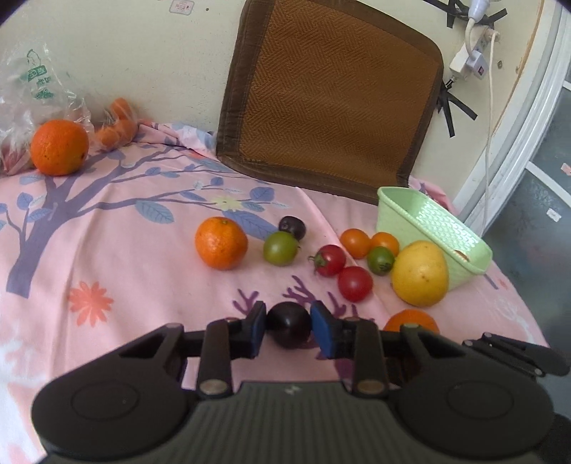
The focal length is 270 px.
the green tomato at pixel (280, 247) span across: 2.7 centimeters.
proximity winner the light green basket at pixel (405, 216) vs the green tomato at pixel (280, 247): The green tomato.
